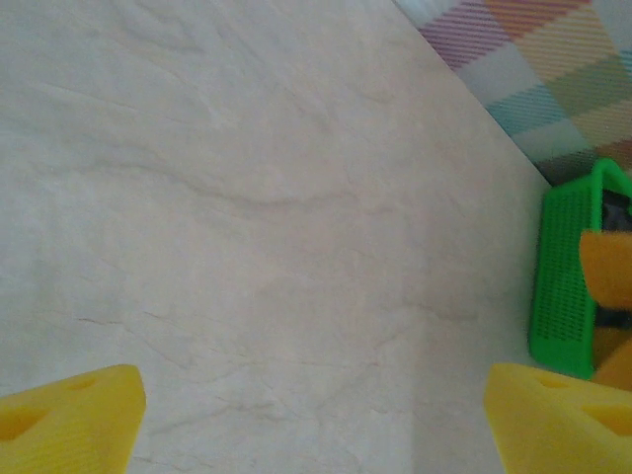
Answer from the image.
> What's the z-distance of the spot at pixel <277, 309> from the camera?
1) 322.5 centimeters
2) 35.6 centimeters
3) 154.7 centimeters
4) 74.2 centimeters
2
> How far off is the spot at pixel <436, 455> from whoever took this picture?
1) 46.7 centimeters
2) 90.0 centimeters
1
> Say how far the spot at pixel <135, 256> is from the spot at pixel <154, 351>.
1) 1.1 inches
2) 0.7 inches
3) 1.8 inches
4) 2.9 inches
4
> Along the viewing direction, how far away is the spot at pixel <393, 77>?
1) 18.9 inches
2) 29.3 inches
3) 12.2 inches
1
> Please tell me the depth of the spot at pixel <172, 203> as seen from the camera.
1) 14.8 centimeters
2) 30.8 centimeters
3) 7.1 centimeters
2
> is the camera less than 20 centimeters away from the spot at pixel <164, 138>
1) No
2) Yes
1
